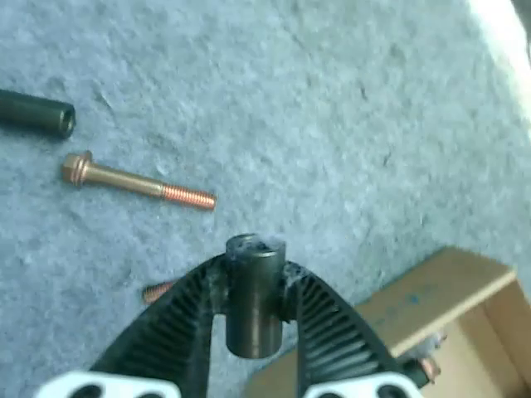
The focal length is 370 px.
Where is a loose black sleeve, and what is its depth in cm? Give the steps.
Position in the image: (36, 112)
Opposite edges: (32, 131), (40, 97)
Size in the image = √((40 − 32)² + (131 − 97)²) = 35 px
Actual size ≈ 1.6 cm
Distance = focal length × actual size / size in the image = 370 × 1.6 / 35 = 16.9 cm
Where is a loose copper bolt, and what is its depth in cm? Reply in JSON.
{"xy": [136, 182], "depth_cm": 18.8}
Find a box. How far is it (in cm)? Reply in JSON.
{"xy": [431, 307], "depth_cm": 19.0}
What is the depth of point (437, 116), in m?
0.22
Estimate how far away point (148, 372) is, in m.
0.08
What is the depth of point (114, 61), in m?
0.19
